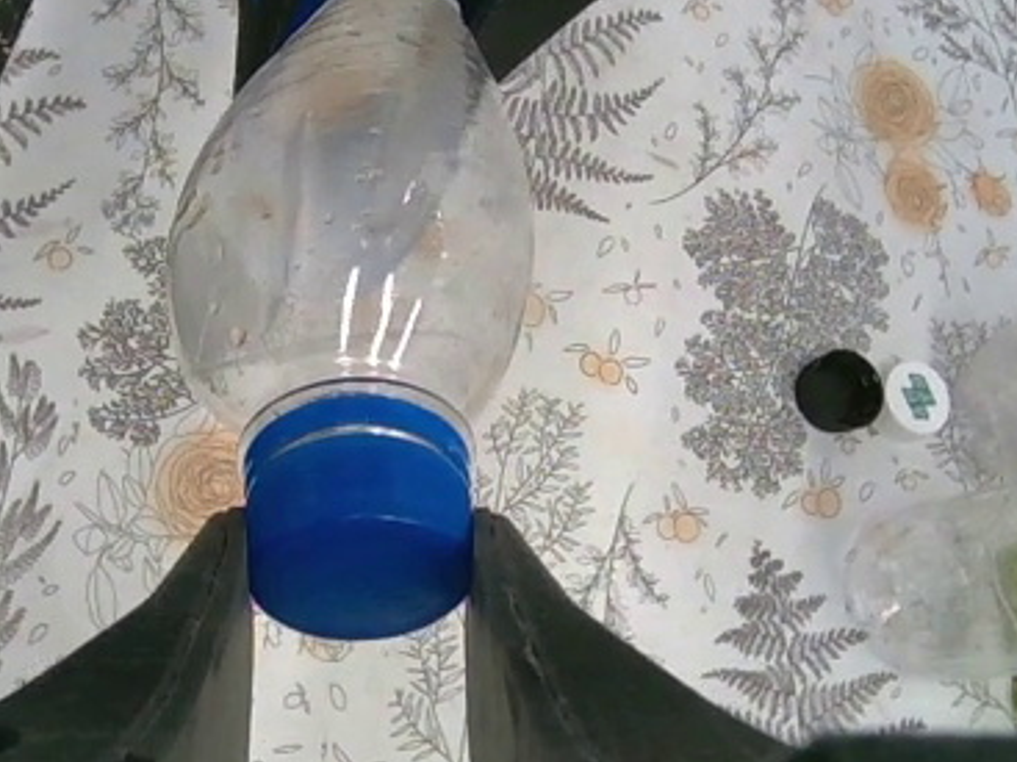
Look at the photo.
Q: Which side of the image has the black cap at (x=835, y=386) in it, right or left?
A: Right.
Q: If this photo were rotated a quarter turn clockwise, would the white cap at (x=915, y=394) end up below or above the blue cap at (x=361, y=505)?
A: Below.
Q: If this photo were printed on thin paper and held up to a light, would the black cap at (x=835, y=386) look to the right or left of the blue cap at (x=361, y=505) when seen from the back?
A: Left.
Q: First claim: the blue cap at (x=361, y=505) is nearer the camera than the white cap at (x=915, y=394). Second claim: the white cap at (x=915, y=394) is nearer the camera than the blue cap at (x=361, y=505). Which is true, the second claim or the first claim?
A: The first claim.
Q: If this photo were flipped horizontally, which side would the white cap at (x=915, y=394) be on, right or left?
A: Left.
